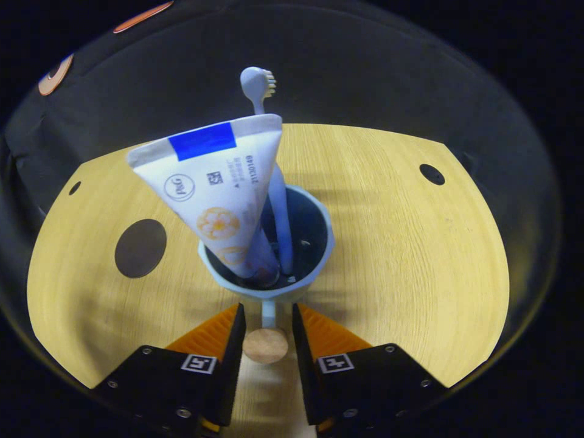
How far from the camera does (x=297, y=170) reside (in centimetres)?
27.7

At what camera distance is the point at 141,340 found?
0.429 feet

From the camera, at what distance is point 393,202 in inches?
9.91

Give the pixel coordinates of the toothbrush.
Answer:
[257,82]

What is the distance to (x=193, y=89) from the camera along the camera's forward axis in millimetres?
227

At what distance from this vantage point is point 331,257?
20.7 cm

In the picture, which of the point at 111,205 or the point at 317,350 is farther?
the point at 111,205

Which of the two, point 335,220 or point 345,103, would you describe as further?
point 345,103

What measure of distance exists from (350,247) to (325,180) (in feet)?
0.367

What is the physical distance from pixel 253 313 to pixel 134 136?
482mm

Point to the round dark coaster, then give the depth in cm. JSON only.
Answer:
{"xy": [140, 248], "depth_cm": 20.1}

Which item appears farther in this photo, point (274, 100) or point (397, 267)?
point (274, 100)

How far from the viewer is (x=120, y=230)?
0.699 feet

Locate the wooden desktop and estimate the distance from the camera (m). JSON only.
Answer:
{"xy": [410, 255], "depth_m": 0.208}

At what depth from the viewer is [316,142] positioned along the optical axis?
315 millimetres

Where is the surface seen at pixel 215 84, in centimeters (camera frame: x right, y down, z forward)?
(-11.3, -25.1, 22.8)

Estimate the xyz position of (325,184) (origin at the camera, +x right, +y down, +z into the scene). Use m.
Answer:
(0.046, -0.054, 0.264)

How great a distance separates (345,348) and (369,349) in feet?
0.049

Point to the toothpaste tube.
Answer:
(215,188)

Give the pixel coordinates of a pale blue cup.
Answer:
(239, 292)

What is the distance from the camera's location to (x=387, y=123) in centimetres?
30.6

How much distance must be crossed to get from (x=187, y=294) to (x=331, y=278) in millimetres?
155
